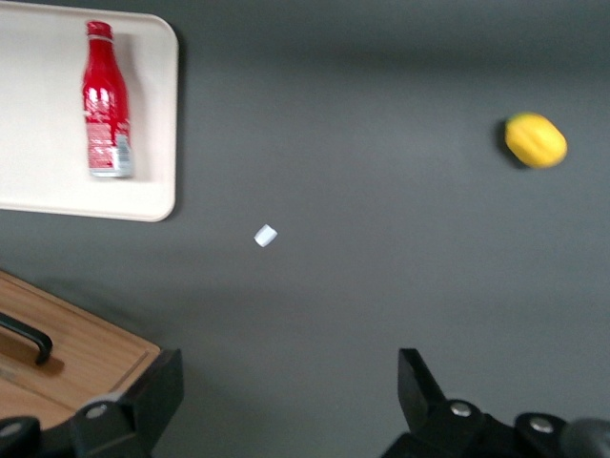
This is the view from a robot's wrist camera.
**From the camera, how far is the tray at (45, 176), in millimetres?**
Looks like 508 mm.

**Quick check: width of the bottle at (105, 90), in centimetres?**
5.0 cm

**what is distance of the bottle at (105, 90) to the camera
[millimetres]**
Around 459 mm.

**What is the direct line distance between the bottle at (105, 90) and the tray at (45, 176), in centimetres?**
Estimated: 15.9 cm.

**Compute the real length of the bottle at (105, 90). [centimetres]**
Approximately 18.8 cm.

